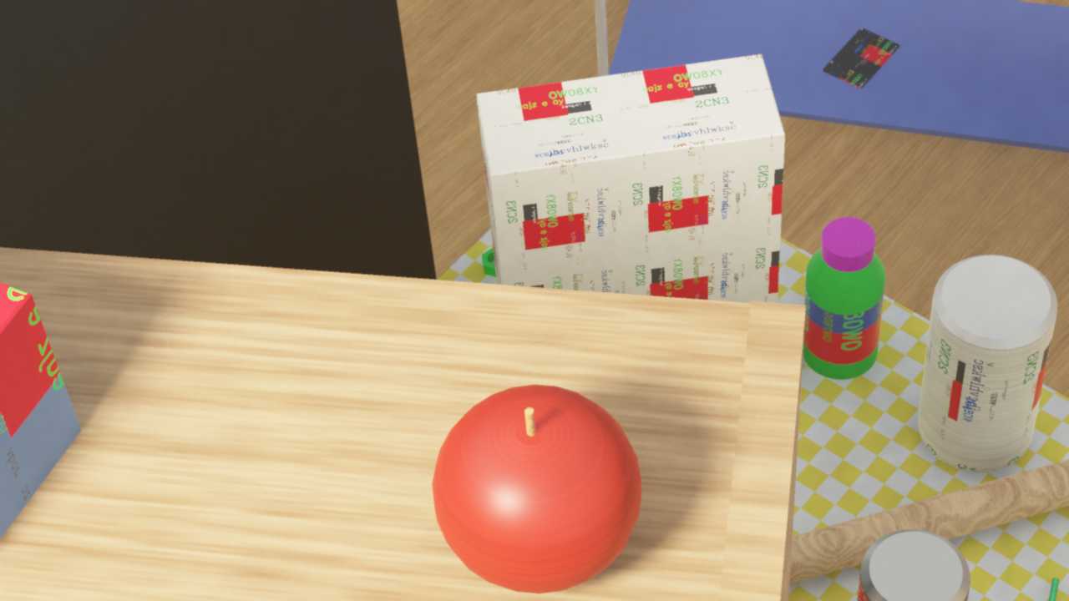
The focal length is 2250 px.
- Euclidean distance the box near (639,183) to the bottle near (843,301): 0.16 m.
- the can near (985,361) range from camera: 1.20 m.
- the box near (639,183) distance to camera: 1.19 m.
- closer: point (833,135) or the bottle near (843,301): The bottle near (843,301).
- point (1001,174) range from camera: 2.51 m.
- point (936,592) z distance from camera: 1.08 m.
